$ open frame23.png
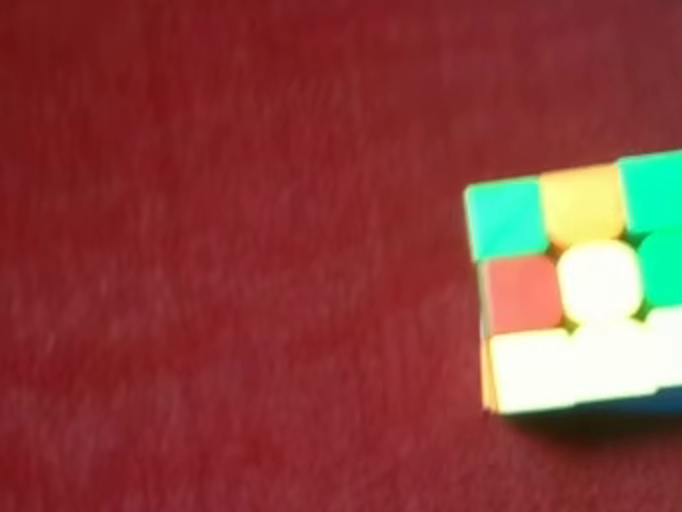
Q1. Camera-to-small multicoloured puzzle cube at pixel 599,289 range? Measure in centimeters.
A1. Roughly 27.5cm from the viewpoint.

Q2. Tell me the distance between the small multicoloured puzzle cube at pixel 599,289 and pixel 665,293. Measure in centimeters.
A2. Roughly 1.5cm in a straight line.

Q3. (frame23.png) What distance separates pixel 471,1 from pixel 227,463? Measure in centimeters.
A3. The distance is about 14.8cm.

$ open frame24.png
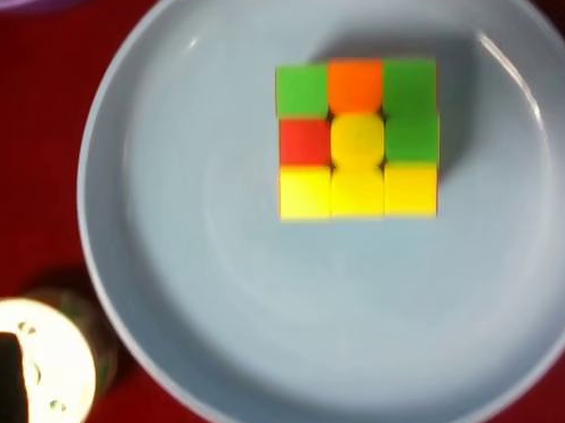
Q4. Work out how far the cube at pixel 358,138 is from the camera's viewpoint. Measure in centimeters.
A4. Close to 24.7cm.

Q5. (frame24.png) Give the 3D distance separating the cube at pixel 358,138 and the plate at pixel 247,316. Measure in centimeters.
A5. approx 10.8cm

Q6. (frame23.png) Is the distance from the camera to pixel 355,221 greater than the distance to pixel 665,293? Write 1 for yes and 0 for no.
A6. 1

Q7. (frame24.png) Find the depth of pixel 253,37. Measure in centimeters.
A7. 29.8cm from the camera.

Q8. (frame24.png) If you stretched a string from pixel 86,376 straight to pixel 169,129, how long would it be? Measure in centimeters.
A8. 11.2cm

